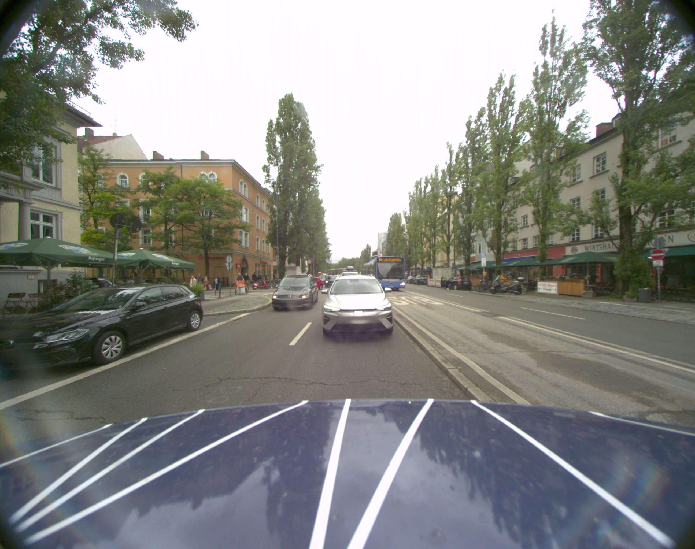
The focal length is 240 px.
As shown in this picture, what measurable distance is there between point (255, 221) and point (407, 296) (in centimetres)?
3249

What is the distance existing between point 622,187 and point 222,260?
3817 centimetres

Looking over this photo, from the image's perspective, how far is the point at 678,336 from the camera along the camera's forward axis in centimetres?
648

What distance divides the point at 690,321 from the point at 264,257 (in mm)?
45318

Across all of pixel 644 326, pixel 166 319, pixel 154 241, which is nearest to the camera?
pixel 166 319

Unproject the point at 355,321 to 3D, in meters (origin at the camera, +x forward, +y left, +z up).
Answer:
(5.35, -0.15, -0.96)

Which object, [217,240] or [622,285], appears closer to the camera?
[622,285]

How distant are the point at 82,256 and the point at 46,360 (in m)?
7.24

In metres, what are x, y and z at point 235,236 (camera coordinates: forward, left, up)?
(33.19, 15.48, 5.52)

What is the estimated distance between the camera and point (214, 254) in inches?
1293

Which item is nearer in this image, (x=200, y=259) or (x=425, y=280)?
(x=200, y=259)

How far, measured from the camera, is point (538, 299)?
15515 millimetres

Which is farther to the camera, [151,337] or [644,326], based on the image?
[644,326]

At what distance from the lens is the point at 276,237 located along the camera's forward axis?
110ft

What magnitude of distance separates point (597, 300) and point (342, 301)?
1730 cm

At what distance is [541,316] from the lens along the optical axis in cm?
955

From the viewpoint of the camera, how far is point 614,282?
661 inches

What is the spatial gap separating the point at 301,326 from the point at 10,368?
577 cm

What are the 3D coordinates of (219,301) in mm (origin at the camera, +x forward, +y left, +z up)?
(15599, 8262, -1529)

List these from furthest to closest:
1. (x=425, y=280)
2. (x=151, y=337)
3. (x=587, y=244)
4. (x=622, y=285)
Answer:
(x=425, y=280), (x=587, y=244), (x=622, y=285), (x=151, y=337)

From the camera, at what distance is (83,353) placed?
4.09m

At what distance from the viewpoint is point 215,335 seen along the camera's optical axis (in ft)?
23.6

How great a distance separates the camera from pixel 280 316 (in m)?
10.1
